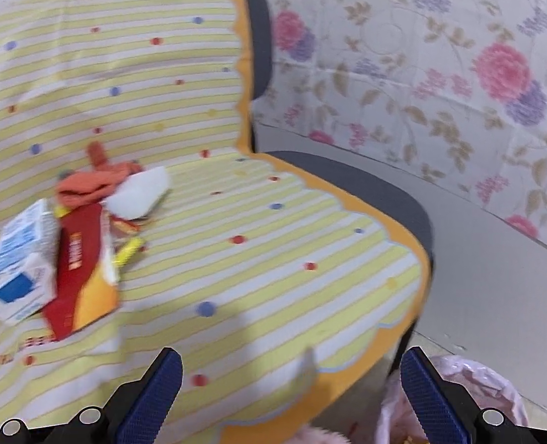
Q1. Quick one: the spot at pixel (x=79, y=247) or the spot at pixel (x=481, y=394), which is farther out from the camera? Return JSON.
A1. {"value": "spot at pixel (x=481, y=394)"}

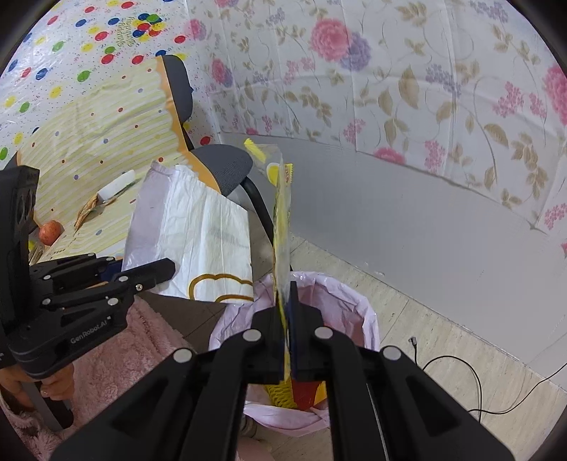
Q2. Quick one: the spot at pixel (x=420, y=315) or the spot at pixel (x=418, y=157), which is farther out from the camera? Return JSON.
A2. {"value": "spot at pixel (x=420, y=315)"}

